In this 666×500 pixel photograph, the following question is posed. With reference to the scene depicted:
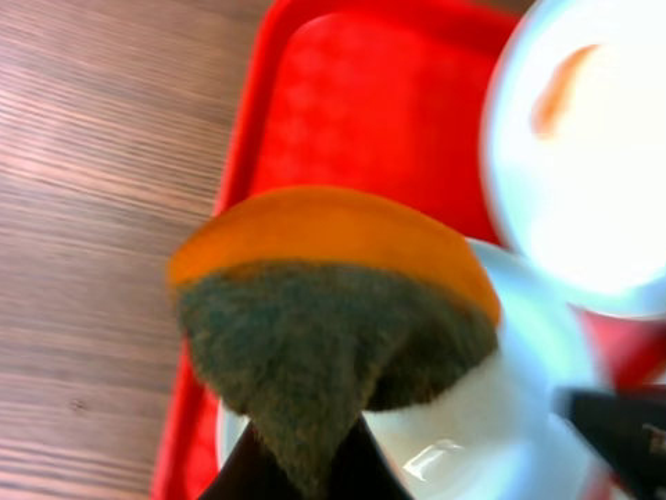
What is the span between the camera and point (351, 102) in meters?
0.223

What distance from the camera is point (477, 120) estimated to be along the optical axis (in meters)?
0.236

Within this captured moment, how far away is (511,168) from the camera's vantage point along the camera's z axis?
0.227 metres

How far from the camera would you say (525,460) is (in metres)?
0.247

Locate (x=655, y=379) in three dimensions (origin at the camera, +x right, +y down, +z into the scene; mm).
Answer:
(182, 73, 261)

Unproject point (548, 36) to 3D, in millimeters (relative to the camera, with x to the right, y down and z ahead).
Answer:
(101, -100, 216)

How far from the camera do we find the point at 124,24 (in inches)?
8.07

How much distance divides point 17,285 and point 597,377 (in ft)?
0.980

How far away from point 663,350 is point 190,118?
286 millimetres

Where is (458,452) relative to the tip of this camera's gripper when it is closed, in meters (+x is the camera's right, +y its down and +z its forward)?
(0.071, 0.072, 0.143)

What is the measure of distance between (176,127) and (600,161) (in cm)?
21.5

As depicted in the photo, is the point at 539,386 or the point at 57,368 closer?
the point at 57,368

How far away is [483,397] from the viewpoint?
0.239m

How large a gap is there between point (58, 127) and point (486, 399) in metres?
0.250

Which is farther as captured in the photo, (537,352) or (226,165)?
(537,352)

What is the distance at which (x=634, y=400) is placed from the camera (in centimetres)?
19.8

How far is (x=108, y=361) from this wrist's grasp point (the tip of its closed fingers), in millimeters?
151

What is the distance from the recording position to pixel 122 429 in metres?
0.209

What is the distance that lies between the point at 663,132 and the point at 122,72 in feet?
0.906

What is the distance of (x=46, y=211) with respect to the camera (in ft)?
0.655

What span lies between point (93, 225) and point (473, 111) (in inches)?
7.72

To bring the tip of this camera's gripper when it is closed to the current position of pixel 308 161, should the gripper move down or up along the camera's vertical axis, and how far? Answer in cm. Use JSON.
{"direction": "up", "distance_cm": 7.7}

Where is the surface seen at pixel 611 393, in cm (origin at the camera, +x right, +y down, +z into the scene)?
(12.9, 6.7, 21.3)

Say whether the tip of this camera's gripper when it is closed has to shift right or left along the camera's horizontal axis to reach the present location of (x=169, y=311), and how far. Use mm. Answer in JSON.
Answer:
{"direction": "left", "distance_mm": 72}
